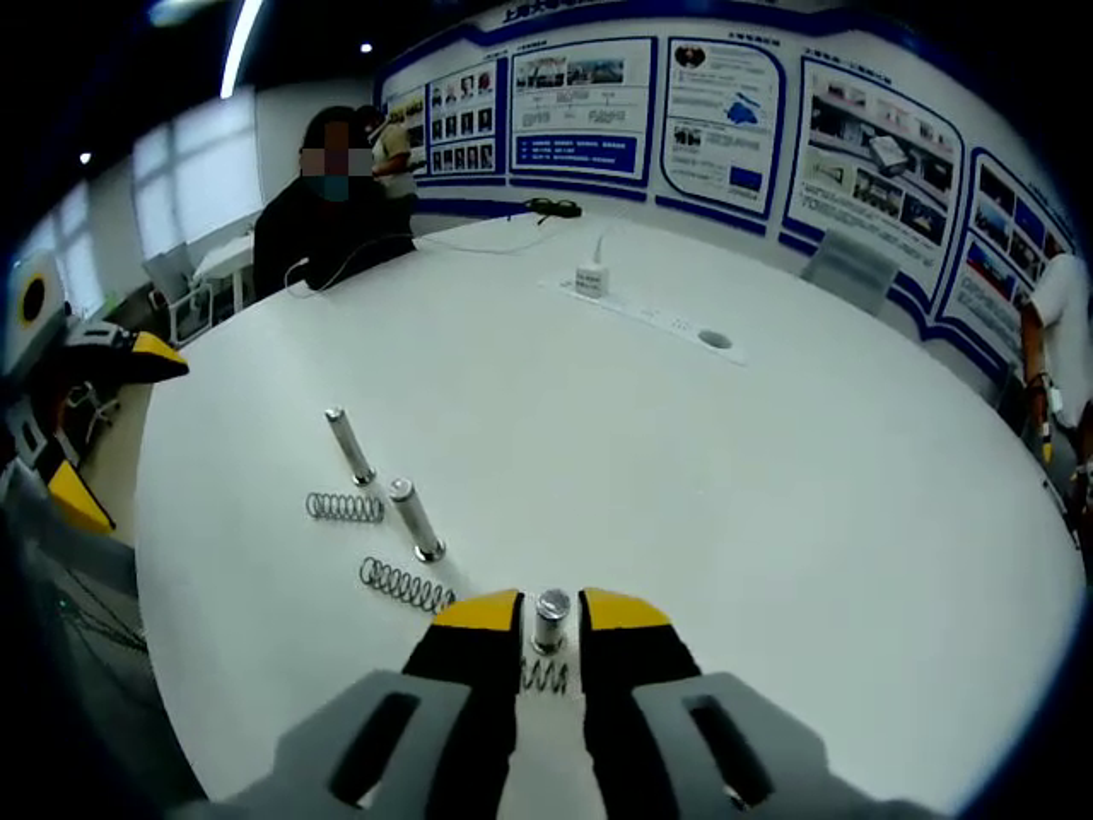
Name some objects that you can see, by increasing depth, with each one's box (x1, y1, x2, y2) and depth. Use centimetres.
- metal coil spring: [519, 658, 569, 695], 13.4 cm
- metal coil spring: [359, 557, 456, 613], 16.0 cm
- metal coil spring: [306, 492, 384, 523], 19.5 cm
- white power strip: [540, 278, 748, 366], 37.4 cm

